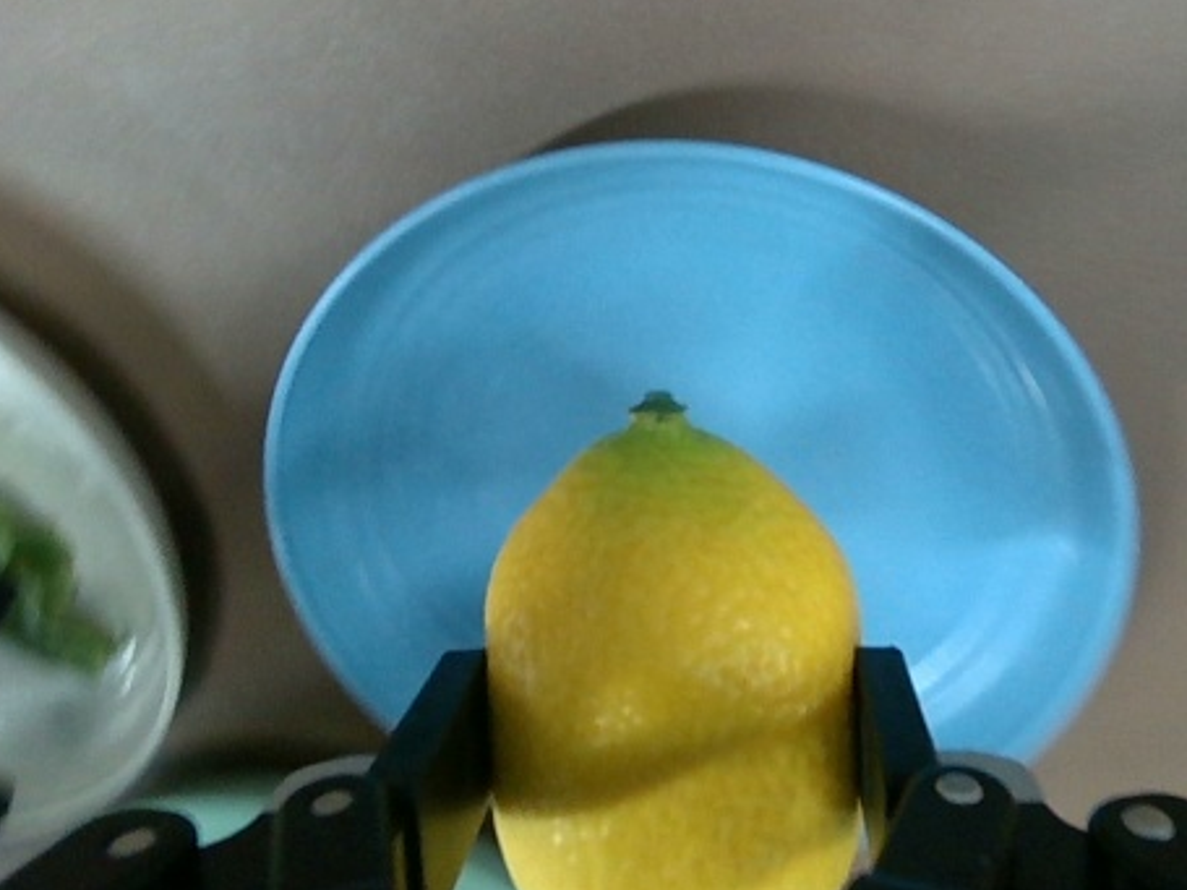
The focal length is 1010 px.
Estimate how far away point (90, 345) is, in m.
0.263
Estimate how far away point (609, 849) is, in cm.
13.8
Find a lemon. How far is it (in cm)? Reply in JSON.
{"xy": [671, 669], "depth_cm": 13.9}
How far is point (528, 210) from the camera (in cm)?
21.9
